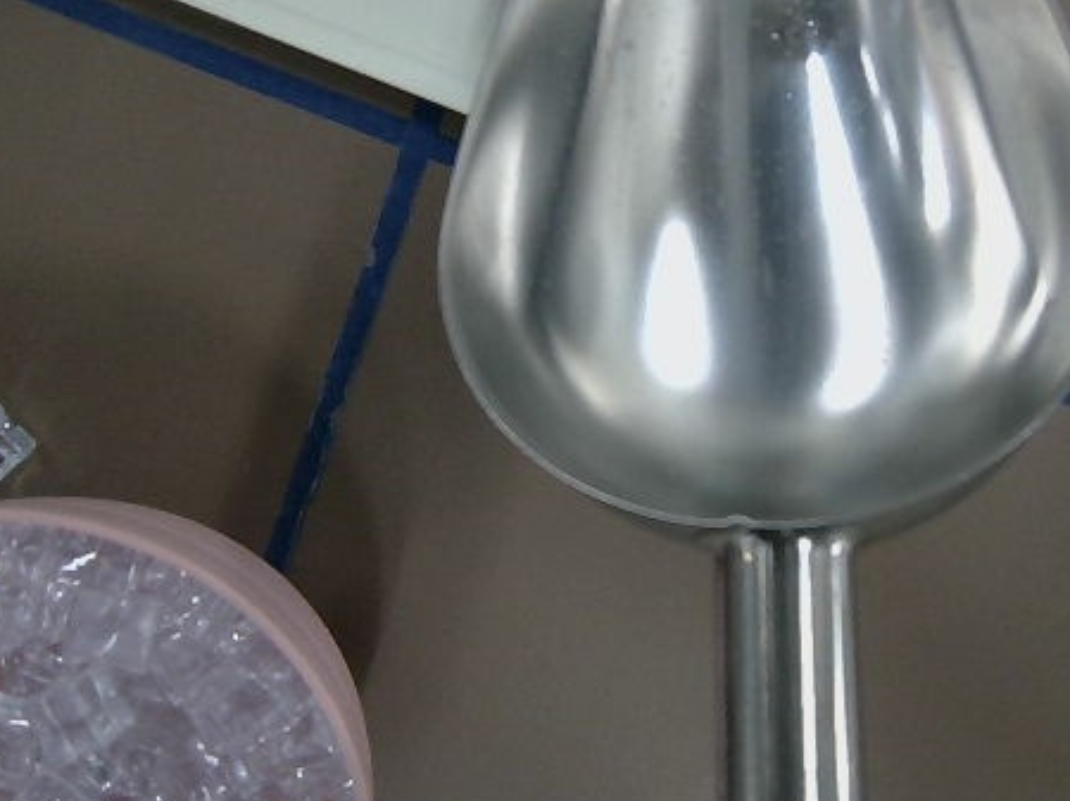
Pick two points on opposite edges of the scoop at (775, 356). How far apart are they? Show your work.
Physical size ≈ 9.2 cm
Edges: (442, 257), (1030, 432)
Apparent size = √((1030 - 442)² + (432 - 257)²) = 613 px
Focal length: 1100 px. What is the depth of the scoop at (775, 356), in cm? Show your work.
Depth = focal length · physical size / apparent size = 1100 · 9.2 / 613 = 16.5 cm
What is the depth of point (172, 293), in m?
0.383
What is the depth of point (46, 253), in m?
0.379
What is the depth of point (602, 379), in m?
0.155
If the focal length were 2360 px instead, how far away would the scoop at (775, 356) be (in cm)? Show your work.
Depth = focal length · physical size / apparent size = 2360 · 9.2 / 613 = 35.4 cm
